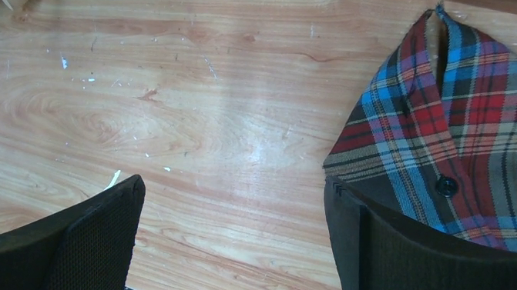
Say whether the plaid cloth seen at column 472, row 141 is less than 310 mm from the pincer tips.
Yep.

